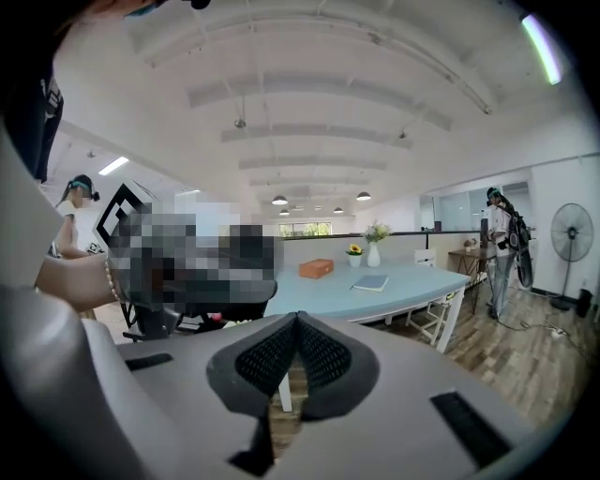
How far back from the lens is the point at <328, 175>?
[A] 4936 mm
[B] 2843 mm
A
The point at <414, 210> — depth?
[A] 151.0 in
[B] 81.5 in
A
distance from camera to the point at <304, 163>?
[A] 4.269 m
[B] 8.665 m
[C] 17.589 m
A
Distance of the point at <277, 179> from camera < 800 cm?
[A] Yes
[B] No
A
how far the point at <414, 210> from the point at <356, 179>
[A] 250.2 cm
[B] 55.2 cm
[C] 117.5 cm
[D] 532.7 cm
A
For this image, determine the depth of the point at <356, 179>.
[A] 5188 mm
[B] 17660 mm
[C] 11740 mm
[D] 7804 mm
A
